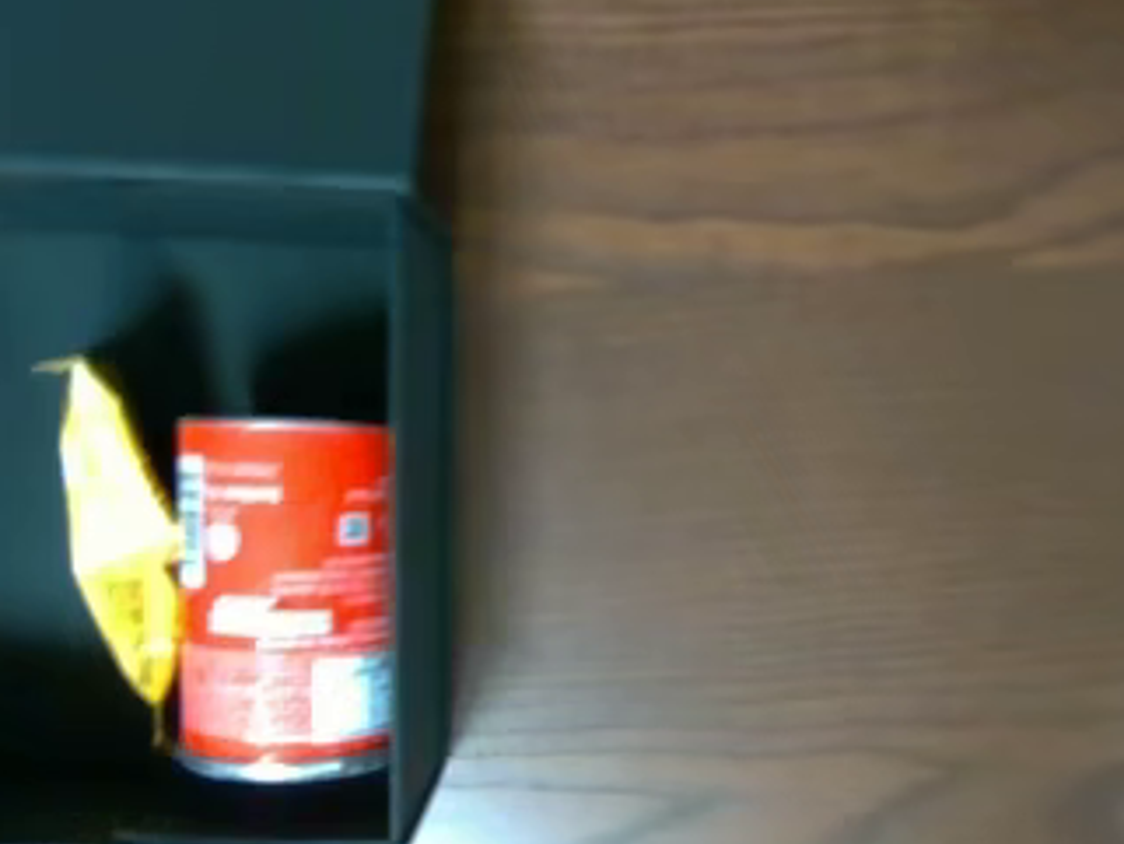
1. To move the yellow packet @ (x=120, y=513) toward the frame edge it is already nearest, should the wrist yaw right or left?
Right
2. Assuming grippers parked at each side edge of the image and the closer one picks things up, will the right gripper pick up the yellow packet @ (x=120, y=513)?
No
